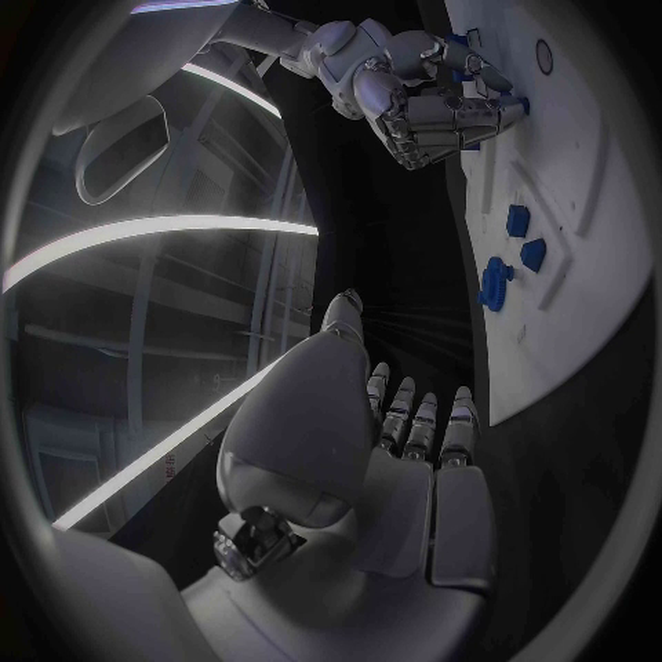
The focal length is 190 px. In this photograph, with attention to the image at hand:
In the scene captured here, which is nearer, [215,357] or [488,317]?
[488,317]

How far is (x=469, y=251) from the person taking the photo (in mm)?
332

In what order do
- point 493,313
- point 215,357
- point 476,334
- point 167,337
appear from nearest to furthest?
point 493,313
point 476,334
point 167,337
point 215,357

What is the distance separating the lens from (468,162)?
0.209 meters

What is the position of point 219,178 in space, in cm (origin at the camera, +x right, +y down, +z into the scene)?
(-134.2, -145.1, 168.4)

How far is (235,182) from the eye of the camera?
73.01 inches

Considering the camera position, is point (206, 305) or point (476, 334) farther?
point (206, 305)

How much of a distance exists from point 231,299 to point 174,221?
1.124 metres

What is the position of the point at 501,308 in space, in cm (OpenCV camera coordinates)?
(21.0, -2.3, 17.7)

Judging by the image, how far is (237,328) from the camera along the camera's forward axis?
2.136 meters

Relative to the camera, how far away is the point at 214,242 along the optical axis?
1.748 metres

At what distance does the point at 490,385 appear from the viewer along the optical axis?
19.9 cm

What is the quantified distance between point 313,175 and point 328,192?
17.5 cm

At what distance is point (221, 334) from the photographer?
1.964 meters

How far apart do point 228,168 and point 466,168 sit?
8.369ft

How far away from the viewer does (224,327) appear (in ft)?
6.516

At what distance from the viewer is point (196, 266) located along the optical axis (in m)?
1.620

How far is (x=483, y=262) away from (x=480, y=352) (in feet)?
0.398

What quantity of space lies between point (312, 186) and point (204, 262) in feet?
4.290

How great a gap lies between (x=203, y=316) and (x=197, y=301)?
149 millimetres

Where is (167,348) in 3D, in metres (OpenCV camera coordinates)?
(-1.649, 0.133, 1.418)

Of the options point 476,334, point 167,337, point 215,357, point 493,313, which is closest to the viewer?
point 493,313
